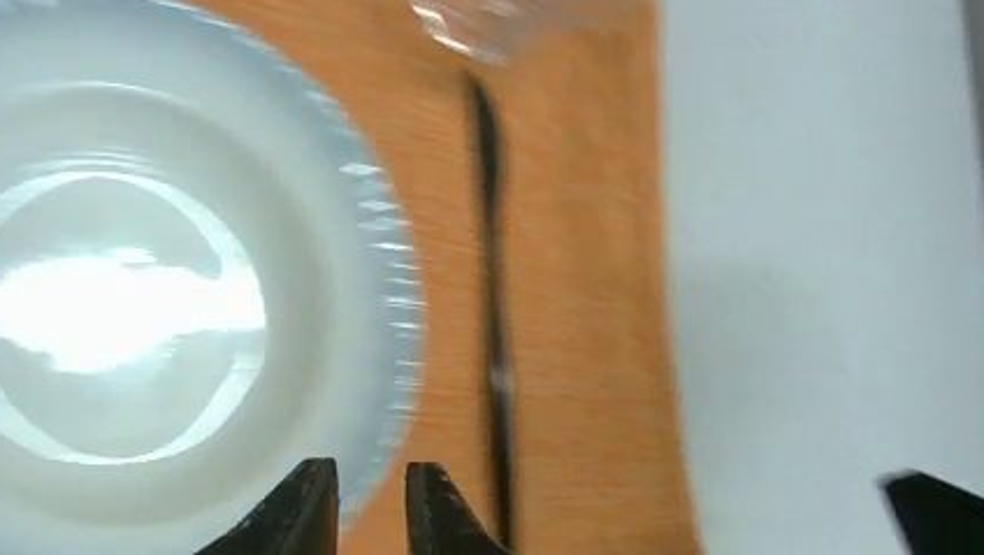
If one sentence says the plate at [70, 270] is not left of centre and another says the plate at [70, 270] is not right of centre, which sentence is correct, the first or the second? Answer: the second
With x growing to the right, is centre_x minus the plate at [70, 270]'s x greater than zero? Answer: yes
